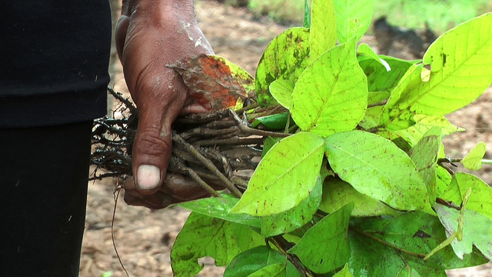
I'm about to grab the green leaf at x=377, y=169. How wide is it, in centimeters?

4.4 cm

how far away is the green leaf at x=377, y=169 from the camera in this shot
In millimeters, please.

664 mm

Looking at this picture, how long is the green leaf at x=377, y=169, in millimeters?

93 mm

